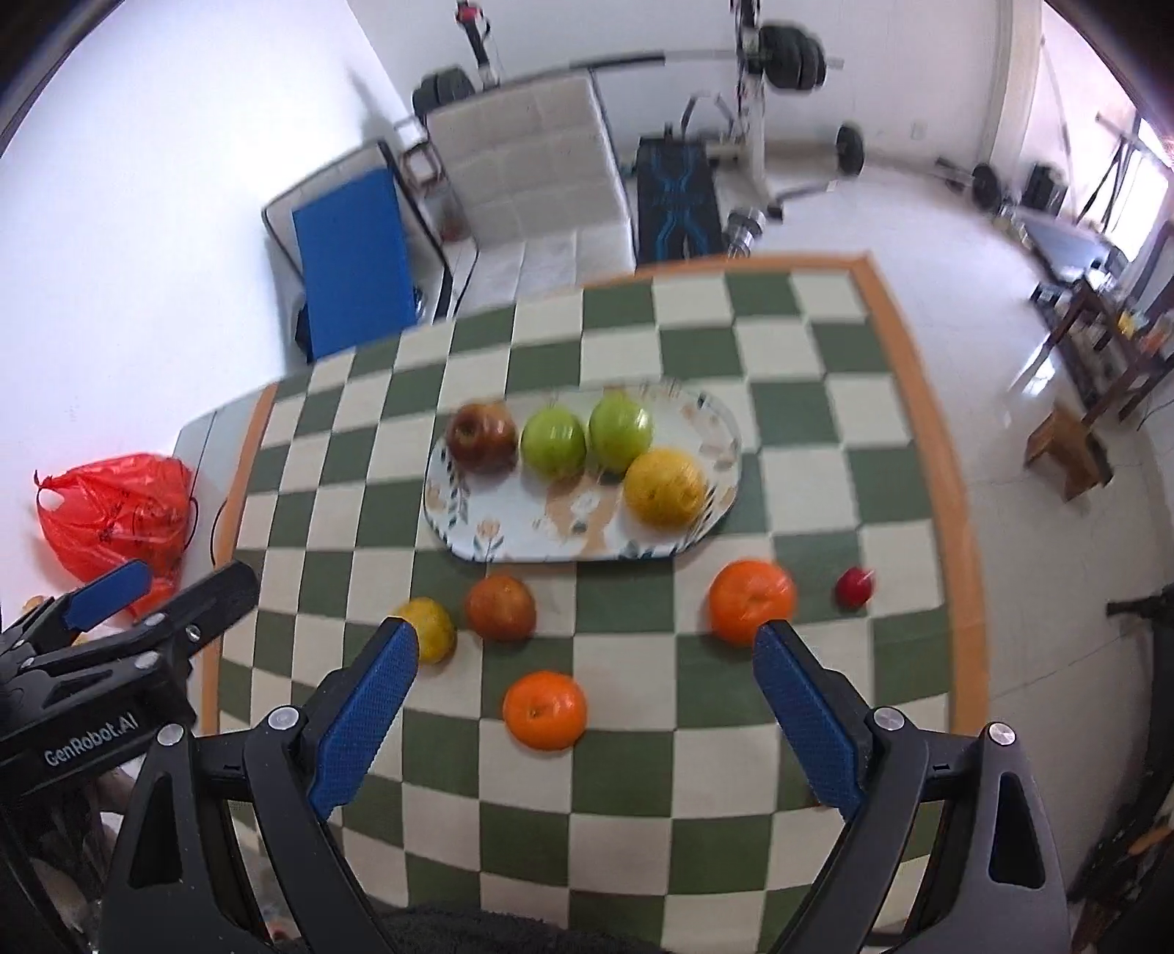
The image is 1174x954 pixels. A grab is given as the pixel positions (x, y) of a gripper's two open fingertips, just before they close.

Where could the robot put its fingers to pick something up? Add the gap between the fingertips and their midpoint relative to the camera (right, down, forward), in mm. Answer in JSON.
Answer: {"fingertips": [[494, 654], [521, 568]], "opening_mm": 72, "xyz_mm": [-59, 89, 344]}

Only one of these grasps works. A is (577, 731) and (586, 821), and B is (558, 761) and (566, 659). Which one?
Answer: B

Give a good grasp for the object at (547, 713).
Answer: [[534, 661], [567, 760]]

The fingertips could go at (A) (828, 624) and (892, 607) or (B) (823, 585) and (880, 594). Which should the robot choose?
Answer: B

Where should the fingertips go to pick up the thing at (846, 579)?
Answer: [[839, 560], [864, 617]]

